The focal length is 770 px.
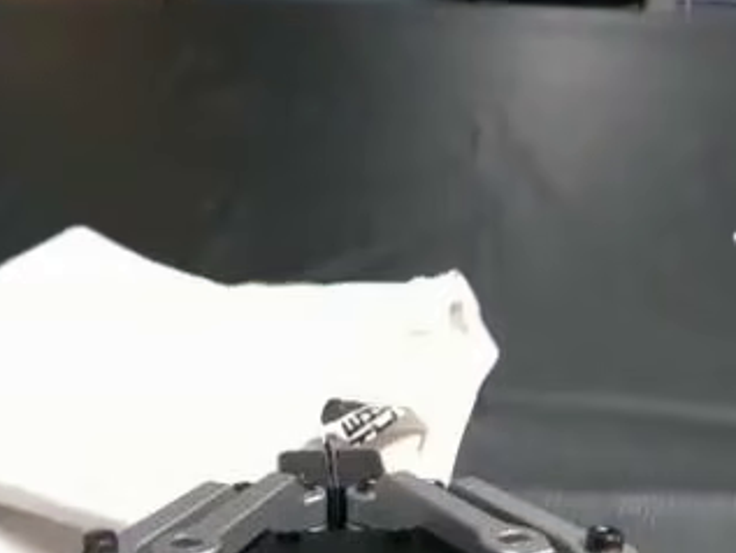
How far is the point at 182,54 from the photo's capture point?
48.1cm

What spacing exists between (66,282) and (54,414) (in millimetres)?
72

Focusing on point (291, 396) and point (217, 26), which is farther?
point (217, 26)

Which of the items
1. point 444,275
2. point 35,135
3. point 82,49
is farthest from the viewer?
point 82,49

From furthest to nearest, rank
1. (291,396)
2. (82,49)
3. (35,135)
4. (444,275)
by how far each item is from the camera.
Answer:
(82,49)
(35,135)
(444,275)
(291,396)

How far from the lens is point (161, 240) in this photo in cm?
34.9

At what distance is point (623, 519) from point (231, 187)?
0.231m

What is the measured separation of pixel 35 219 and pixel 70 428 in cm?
13.7

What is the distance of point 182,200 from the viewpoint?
0.370 meters

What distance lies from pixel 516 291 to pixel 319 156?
0.131 metres

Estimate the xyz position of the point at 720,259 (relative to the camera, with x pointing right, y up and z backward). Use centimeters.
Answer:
(15.0, 0.7, -34.4)

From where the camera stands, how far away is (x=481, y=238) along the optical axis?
1.157 feet

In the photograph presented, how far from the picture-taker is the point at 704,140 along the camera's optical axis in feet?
1.340

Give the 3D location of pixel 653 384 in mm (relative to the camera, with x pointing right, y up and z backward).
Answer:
(104, -40, -294)

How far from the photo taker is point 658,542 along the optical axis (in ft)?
0.815

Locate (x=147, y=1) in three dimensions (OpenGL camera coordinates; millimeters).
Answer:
(-160, 200, -540)

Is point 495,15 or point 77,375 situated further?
point 495,15

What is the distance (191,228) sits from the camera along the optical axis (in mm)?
355

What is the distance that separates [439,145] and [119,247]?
172mm

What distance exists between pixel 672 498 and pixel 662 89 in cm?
26.3

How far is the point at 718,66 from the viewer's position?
463 millimetres

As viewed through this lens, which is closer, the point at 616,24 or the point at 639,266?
the point at 639,266

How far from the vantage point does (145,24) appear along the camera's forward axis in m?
0.512
